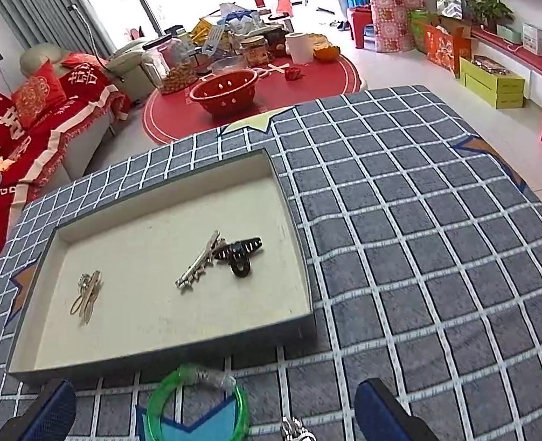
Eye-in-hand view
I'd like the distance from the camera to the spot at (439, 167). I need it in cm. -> It's 32.8 centimetres away.
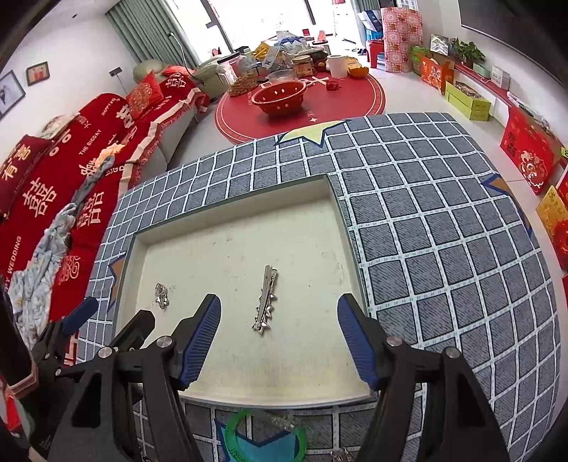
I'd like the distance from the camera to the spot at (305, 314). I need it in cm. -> It's 18.8 centimetres away.
